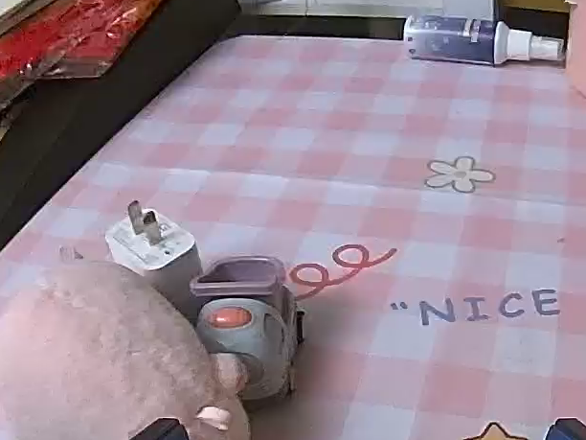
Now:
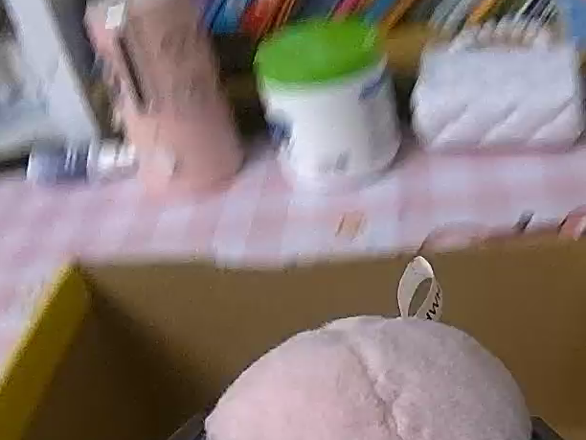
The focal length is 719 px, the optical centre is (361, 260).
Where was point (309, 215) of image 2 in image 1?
out of view
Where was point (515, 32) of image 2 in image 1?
out of view
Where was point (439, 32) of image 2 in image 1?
out of view
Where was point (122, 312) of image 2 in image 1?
out of view
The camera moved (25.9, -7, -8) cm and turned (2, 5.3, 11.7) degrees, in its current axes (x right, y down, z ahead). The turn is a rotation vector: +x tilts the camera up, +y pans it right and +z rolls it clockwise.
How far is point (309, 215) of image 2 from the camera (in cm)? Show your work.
In image 1: out of view, so can't triangulate
Estimated depth ≈ 51.4 cm
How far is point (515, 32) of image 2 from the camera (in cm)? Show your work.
In image 1: out of view, so can't triangulate
Estimated depth ≈ 57.6 cm
